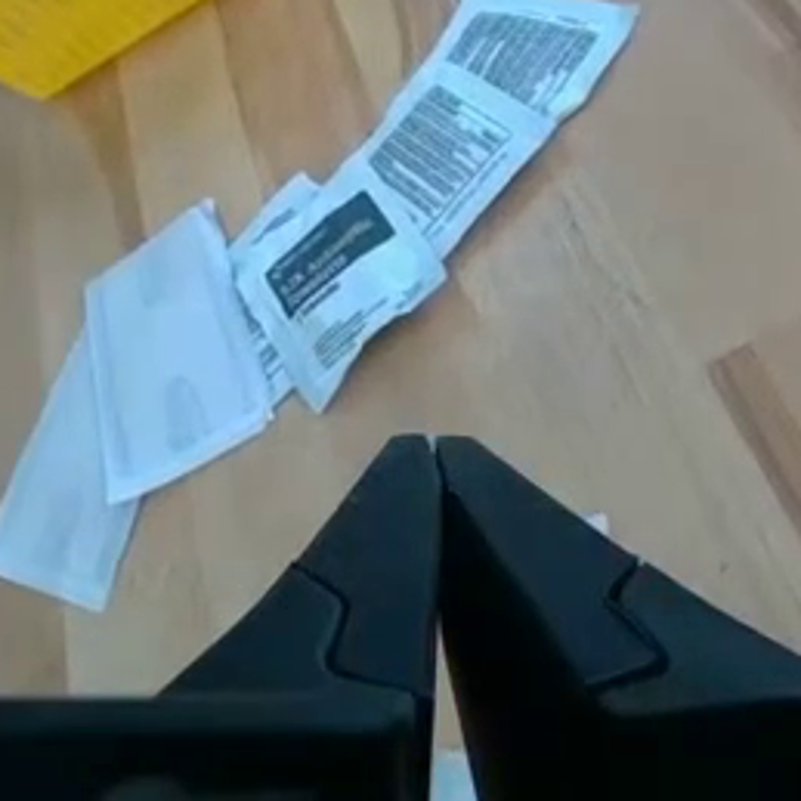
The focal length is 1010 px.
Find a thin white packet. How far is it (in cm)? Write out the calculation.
Pixel: (344, 267)
Endpoints: (274, 340), (409, 223)
Span in pixels = √((409 − 274)² + (340 − 223)²) = 179 px
True span ≈ 4.8 cm
Distance from the camera = focal length × true span / span in pixels = 1010 × 4.8 / 179 = 27.1 cm
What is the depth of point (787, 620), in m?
0.183
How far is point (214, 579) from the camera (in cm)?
25.1
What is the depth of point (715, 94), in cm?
24.1
